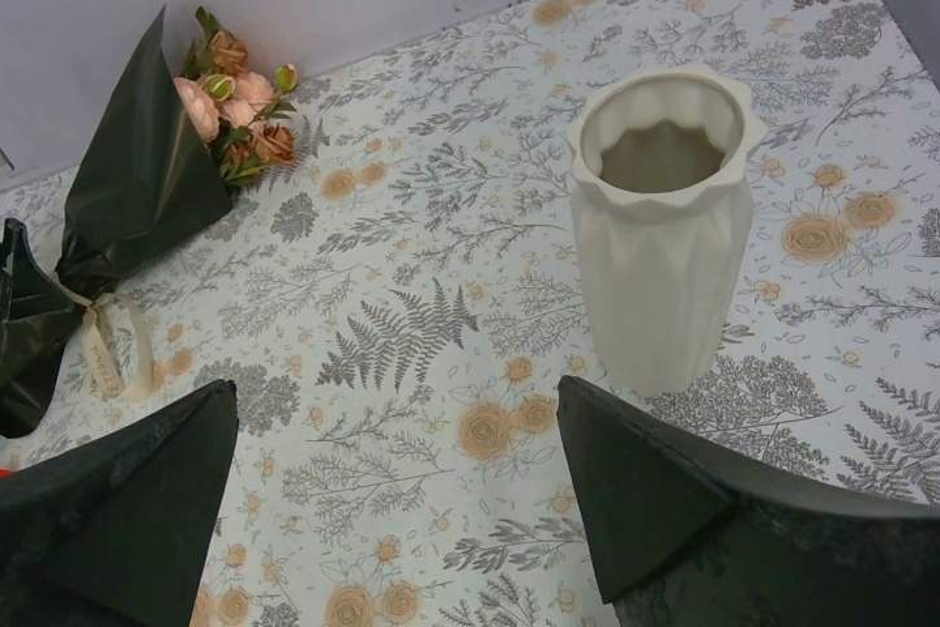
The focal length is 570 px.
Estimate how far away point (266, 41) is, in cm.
67.0
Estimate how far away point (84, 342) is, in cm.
65.1
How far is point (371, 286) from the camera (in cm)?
53.8
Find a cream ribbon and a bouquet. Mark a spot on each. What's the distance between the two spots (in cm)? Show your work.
Cream ribbon: pixel (135, 391), depth ≈ 59.7 cm
Bouquet: pixel (188, 140), depth ≈ 58.7 cm
Difference in the image plane ≈ 27.0 cm
Depth difference = 59.7 - 58.7 = 1.0 cm
Distance = √(difference in the image plane² + depth difference²) = √(27.0² + 1.0²) = 27.0 cm
